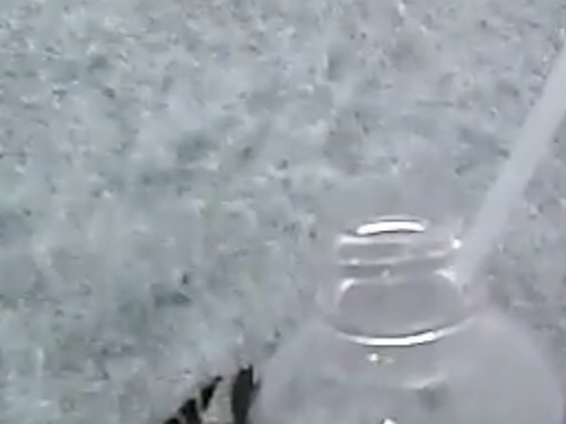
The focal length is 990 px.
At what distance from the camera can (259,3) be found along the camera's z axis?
0.325 m

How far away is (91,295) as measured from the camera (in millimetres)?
266

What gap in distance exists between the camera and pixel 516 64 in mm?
323

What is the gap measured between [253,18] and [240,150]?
52 mm

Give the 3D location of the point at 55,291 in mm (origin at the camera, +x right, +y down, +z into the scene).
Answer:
(-56, 20, 266)

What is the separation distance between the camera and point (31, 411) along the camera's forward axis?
0.248 meters

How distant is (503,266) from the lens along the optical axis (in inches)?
11.05

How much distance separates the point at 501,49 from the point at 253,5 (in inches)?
3.25

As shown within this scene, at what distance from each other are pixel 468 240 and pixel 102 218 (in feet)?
0.332

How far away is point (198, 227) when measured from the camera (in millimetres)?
278

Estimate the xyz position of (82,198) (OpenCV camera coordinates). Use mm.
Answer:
(-53, -3, 280)

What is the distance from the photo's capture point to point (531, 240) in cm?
28.7

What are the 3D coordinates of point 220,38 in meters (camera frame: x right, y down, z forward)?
(-0.019, -0.054, 0.315)

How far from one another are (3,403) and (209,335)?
50mm

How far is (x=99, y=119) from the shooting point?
0.295 meters

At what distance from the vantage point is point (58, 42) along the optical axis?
1.011ft

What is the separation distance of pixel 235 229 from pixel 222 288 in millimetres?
19
